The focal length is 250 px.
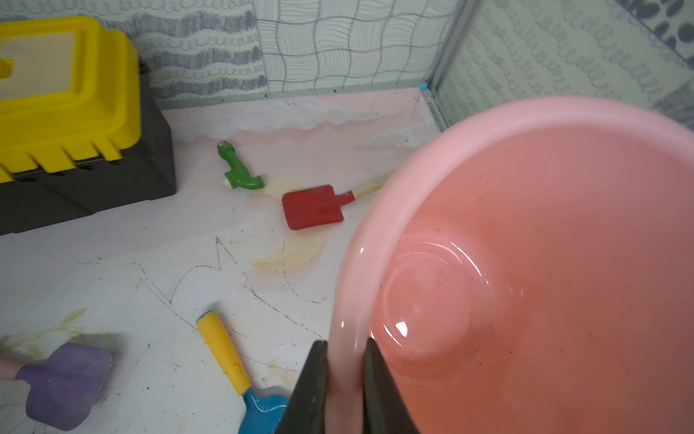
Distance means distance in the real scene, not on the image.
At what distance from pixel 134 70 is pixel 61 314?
0.311m

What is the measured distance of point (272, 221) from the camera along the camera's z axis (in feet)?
1.335

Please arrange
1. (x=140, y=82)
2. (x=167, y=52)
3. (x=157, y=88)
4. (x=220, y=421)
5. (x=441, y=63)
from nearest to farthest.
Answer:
(x=220, y=421), (x=140, y=82), (x=167, y=52), (x=157, y=88), (x=441, y=63)

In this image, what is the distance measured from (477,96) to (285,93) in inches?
15.97

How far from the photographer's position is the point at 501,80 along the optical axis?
1.497 feet

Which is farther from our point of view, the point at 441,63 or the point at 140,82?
the point at 441,63

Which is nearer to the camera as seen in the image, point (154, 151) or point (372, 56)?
point (154, 151)

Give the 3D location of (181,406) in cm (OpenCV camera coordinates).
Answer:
(-19.8, 21.1, 30.0)

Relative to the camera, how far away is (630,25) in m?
0.285

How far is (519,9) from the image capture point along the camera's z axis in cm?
40.2

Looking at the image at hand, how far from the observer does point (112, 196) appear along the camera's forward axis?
354 millimetres

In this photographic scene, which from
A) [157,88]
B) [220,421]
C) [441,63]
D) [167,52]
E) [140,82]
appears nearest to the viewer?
[220,421]

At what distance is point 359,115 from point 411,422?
524mm

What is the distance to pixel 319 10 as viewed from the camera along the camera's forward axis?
42.8 cm

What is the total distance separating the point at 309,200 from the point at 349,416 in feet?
1.165

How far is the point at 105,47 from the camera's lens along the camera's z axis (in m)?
0.281

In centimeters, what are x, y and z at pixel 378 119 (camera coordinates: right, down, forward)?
(6.6, -19.3, 52.6)

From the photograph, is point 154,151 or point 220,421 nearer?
point 220,421

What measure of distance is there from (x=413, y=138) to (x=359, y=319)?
49.3 cm

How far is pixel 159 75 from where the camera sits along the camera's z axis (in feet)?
1.479

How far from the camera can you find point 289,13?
16.48 inches

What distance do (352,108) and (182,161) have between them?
339 mm

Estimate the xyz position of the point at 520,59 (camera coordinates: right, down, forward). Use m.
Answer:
(0.287, -0.243, 0.414)
